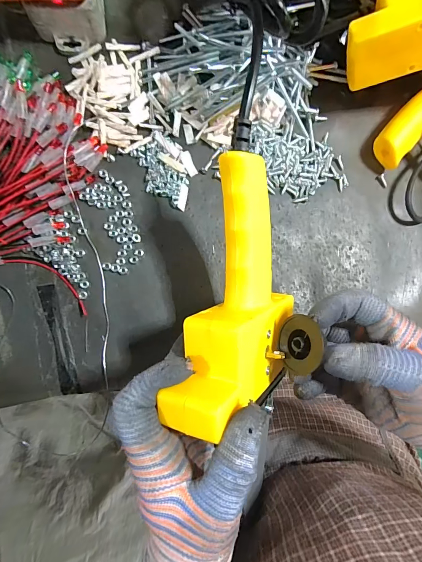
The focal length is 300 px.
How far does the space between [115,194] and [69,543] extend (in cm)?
121.3

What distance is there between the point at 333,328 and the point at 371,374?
5.8 cm

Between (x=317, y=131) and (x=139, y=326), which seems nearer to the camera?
(x=139, y=326)

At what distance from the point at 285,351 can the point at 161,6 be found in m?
0.324

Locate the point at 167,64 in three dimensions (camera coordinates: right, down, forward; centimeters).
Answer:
(-3.6, -18.7, 29.2)

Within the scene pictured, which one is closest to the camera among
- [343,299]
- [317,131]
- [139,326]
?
[343,299]

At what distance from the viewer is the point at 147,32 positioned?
30.2 cm

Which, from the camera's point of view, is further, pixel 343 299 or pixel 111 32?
pixel 111 32

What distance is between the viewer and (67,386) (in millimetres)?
264

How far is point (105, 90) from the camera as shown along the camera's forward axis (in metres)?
0.284

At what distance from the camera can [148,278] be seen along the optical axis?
27.5 cm

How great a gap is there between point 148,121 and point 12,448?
1104mm

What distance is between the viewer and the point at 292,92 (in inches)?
11.09

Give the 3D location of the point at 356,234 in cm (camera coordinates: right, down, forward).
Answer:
(14.4, -4.4, 29.1)

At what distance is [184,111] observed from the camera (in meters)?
0.290

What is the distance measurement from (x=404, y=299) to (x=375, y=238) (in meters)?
0.069

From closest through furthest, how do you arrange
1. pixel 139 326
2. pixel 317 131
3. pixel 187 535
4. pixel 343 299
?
pixel 187 535, pixel 343 299, pixel 139 326, pixel 317 131

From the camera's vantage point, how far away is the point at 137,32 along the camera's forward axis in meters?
0.302

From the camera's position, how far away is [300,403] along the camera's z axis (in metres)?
0.355

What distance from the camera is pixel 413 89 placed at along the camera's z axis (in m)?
0.302

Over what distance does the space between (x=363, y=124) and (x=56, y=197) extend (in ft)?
0.974

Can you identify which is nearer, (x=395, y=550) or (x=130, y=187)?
(x=395, y=550)

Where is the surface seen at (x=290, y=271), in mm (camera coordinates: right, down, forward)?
(78, -7, 285)
